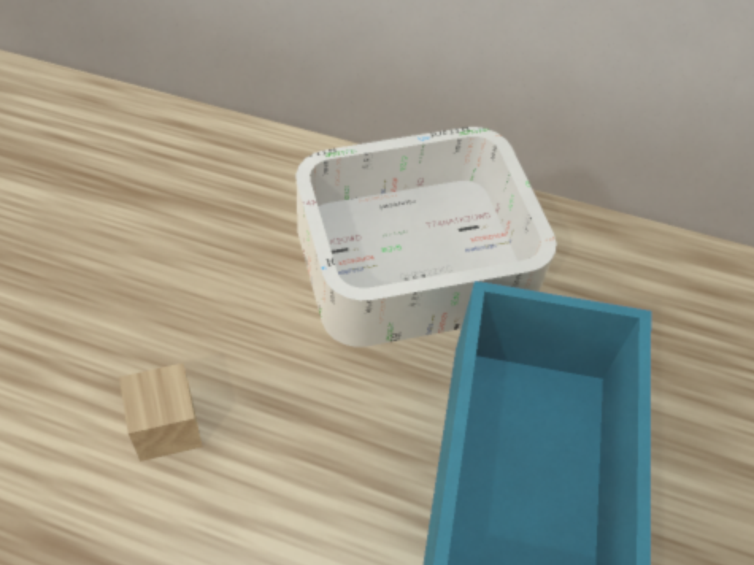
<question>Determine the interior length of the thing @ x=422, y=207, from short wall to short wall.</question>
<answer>9.3 cm</answer>
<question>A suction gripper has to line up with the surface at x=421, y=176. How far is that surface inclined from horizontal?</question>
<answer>90 degrees</answer>
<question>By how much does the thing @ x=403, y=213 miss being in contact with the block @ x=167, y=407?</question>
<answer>7.0 cm</answer>
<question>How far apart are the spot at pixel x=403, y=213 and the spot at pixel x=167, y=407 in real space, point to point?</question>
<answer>16.3 cm</answer>
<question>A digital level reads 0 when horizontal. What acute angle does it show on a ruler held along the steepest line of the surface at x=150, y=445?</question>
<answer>90 degrees</answer>
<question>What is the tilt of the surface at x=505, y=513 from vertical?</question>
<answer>90 degrees</answer>
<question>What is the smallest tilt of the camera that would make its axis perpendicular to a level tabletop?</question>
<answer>37 degrees</answer>
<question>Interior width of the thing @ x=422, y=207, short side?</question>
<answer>7.9 cm</answer>
